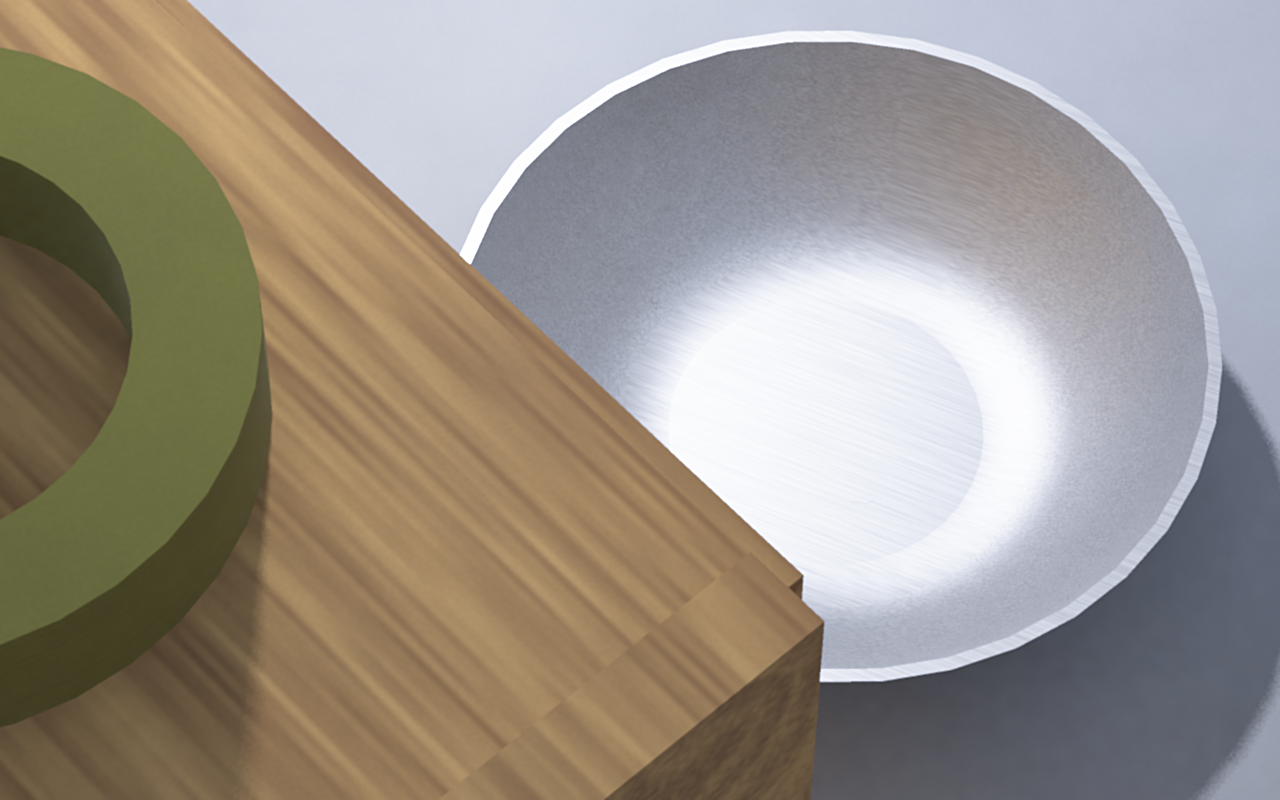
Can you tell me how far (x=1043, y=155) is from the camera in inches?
40.47

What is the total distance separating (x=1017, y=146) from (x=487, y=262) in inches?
5.04

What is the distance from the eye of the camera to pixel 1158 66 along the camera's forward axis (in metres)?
1.079

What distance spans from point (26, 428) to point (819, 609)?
1.058 feet

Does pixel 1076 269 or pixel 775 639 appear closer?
pixel 775 639

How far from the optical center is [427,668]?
680 millimetres

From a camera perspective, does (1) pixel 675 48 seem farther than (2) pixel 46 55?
Yes

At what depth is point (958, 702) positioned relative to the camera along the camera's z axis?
0.985 meters

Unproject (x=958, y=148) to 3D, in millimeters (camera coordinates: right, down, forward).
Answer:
(74, -59, 1037)

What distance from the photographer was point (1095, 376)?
1.015 metres

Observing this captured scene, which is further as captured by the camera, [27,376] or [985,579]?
[985,579]

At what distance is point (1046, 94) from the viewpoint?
102.4cm

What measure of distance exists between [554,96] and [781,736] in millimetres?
393

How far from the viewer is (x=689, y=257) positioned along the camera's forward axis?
1.038 metres

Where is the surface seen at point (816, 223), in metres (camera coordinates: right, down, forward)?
(0.041, -0.041, 1.044)

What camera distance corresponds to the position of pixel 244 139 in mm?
733

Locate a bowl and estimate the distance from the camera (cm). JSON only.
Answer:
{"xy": [879, 325], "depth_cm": 103.4}

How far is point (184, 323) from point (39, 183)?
38 mm
